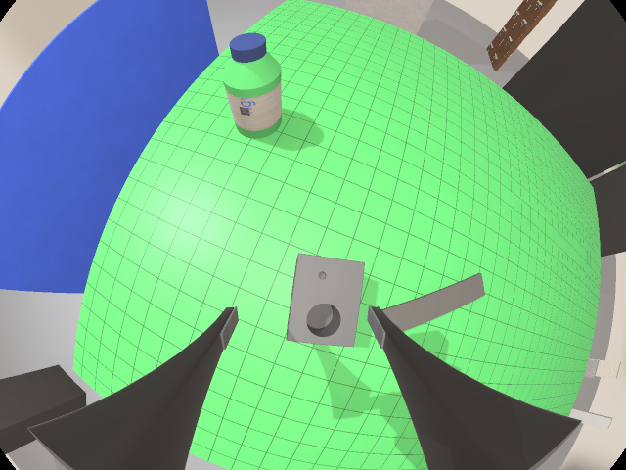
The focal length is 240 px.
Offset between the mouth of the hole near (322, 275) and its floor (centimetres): 0.4 centimetres
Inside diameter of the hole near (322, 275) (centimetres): 0.6 centimetres
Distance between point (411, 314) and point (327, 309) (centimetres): 9.1 centimetres
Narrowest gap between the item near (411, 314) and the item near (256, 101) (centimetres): 22.0 centimetres
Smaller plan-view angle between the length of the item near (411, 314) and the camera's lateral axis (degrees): 12 degrees
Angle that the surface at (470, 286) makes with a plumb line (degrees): 90 degrees
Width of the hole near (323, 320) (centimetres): 2.5 centimetres
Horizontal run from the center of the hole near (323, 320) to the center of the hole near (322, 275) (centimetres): 3.2 centimetres
